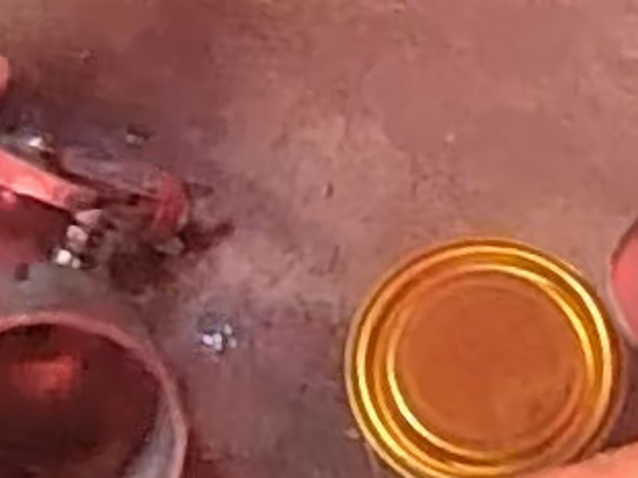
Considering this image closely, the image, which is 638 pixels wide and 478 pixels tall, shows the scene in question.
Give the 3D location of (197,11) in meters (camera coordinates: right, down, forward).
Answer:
(-0.051, -0.097, 0.543)

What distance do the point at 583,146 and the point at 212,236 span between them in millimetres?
151

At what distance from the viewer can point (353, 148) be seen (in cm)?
51.1

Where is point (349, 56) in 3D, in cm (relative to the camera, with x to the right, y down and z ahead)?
(1.3, -7.6, 52.8)

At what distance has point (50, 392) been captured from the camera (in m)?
0.45

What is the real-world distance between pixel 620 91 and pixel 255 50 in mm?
153

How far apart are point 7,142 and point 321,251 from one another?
5.10 inches

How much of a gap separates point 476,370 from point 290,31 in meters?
0.25

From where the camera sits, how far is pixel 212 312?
489 mm

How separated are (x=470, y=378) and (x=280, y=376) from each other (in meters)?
0.16

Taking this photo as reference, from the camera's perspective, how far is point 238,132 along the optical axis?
521mm

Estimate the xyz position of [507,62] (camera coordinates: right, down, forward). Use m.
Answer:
(0.078, -0.072, 0.517)

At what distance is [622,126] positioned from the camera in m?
0.50

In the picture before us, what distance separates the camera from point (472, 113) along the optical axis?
508 millimetres

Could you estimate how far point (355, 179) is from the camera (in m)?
0.51

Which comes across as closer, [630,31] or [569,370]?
[569,370]

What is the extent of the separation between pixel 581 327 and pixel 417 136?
19.2 centimetres

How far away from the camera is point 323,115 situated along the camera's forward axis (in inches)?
20.46

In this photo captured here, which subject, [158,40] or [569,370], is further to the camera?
[158,40]

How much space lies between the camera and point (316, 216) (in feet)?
1.65
